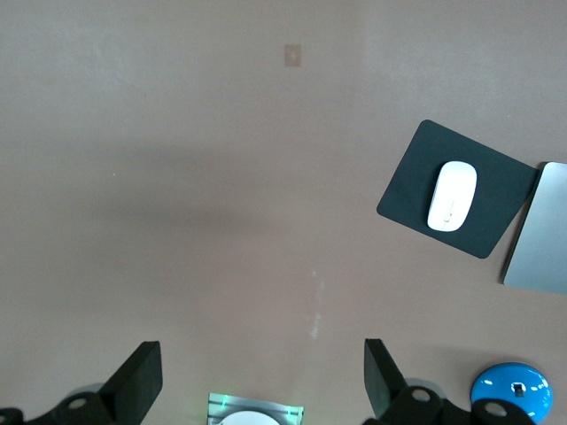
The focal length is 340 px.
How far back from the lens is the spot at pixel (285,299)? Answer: About 61.8 cm
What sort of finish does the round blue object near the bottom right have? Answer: Smooth and glossy
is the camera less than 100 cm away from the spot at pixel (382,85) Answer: Yes
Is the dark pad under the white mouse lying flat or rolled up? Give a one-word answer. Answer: Flat
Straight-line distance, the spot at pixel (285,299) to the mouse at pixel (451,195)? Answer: About 32.6 cm
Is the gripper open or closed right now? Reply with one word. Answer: Open
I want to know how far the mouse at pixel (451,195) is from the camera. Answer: About 52.2 cm
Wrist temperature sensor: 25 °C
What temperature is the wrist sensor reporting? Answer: 25 °C
